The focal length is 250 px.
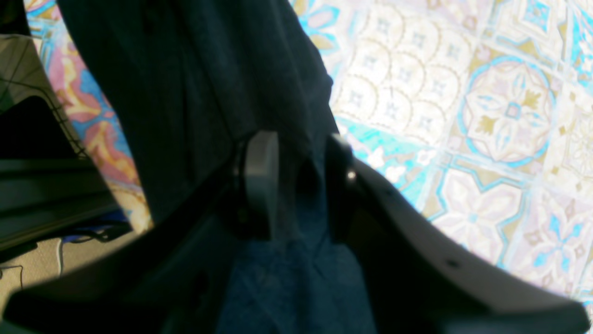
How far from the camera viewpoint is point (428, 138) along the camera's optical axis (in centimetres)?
19.1

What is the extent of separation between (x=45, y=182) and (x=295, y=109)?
0.237 metres

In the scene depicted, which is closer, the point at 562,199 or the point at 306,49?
the point at 306,49

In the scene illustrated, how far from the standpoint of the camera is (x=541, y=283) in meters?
0.208

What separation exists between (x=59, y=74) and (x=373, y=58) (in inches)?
8.08

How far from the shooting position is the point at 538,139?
0.202 meters

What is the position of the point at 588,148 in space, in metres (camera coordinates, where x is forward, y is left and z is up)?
(0.207, -0.243, 0.016)

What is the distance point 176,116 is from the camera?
5.65 inches

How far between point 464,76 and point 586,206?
15.6cm

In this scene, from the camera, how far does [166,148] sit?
144mm

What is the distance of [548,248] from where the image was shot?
8.16 inches

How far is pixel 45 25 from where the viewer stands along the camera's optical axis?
0.503 feet

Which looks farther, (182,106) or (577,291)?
(577,291)

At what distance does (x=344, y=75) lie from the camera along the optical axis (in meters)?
0.180

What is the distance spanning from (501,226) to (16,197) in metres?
0.381

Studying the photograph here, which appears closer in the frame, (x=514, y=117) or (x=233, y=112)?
(x=233, y=112)

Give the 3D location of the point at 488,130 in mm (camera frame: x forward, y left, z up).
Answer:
(196, -150, 29)

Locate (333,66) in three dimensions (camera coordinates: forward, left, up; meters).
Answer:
(0.179, -0.026, 0.071)

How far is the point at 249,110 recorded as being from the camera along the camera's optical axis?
5.86 inches

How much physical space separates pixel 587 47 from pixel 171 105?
0.321 m

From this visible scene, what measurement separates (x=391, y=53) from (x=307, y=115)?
88mm
